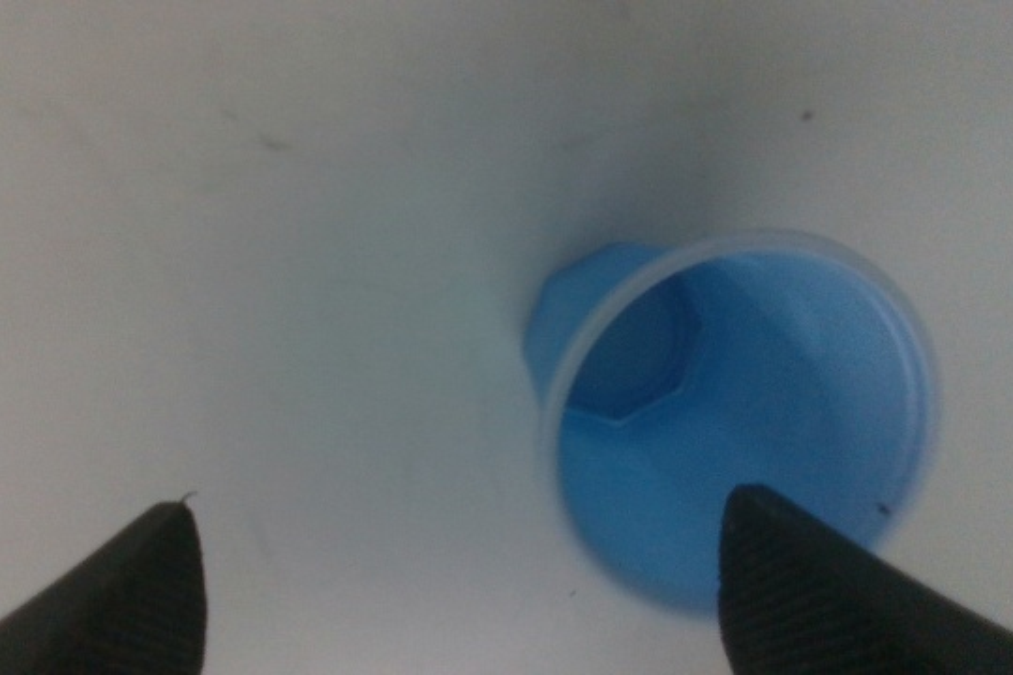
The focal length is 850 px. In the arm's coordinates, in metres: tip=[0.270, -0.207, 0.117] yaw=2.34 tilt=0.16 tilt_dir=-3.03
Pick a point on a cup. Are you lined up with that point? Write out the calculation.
Cup: at (736, 422)
Spot straight below the gripper: (414, 353)
Error right in the image ~ 0.077 m
Error up in the image ~ -0.017 m
Image right, in the arm's axes = (cos(yaw), sin(yaw)) = (cos(2.34), sin(2.34)) = (-0.696, 0.718)
Image up, in the arm's axes = (-sin(yaw), cos(yaw)) = (-0.718, -0.696)
Move = error right * image right + error up * image up = 0.077 * (-0.696, 0.718) + (-0.017) * (-0.718, -0.696) = (-0.041, 0.067) m
Target = tip + move = (0.270, -0.207) + (-0.041, 0.067) = (0.229, -0.140) m
Length of the move = sqrt((-0.041)**2 + 0.067**2) = 0.079 m
Lined up (within 0.02 m)? 0.079 >= 0.02, so no
